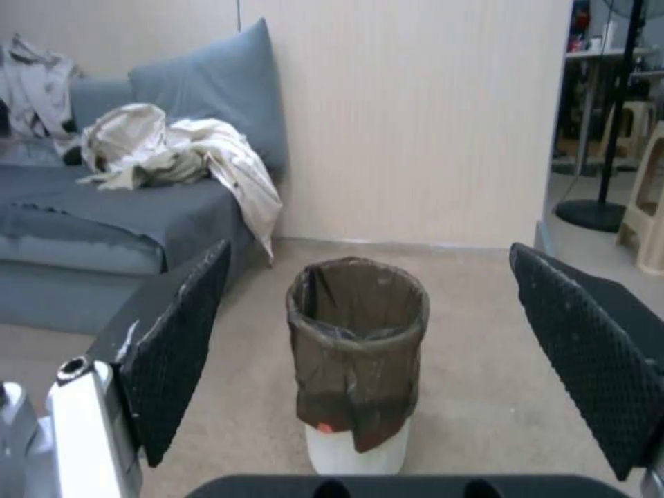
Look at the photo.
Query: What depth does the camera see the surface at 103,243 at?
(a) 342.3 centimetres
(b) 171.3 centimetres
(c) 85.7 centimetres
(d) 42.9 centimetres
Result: (c)
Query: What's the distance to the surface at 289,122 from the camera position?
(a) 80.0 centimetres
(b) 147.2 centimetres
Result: (b)
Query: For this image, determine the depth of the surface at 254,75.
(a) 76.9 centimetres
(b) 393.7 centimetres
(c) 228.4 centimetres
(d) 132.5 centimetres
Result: (d)
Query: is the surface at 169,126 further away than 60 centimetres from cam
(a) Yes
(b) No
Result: (a)
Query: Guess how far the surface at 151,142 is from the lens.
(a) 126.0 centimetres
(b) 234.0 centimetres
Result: (a)
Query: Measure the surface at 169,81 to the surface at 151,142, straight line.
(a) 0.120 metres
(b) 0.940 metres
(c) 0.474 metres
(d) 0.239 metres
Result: (d)
